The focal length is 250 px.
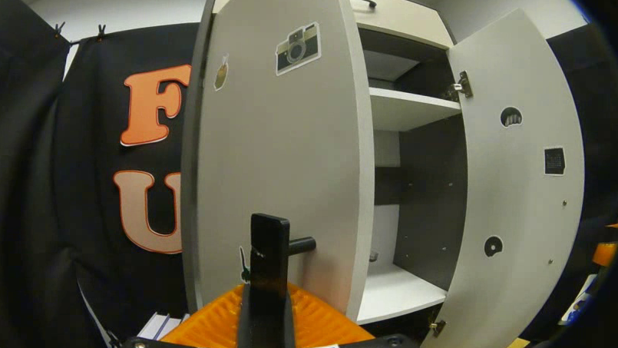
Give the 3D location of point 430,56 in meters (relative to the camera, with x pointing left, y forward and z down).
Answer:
(-0.277, 0.430, -0.278)

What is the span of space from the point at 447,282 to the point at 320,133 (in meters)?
0.488

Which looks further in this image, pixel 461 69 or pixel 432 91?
pixel 432 91

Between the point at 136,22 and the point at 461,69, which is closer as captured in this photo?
the point at 461,69

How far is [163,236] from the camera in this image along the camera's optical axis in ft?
2.043

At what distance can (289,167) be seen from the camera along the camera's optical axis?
0.539 ft

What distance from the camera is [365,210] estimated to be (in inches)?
5.06

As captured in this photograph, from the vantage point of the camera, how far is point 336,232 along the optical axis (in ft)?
0.449

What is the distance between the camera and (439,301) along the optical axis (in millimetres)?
385

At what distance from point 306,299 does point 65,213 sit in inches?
35.05

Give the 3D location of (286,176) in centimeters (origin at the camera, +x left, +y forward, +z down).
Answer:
(1.5, 16.6, 0.2)

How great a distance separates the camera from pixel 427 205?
52.8 cm

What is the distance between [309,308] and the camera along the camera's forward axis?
111 millimetres

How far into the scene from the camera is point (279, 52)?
17.3 cm

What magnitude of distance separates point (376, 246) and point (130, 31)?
117.7 centimetres

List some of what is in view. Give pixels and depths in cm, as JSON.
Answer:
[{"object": "open cabinet", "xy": [404, 192], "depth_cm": 62.0}]

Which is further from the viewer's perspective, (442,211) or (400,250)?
(400,250)

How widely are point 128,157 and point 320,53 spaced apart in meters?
0.702
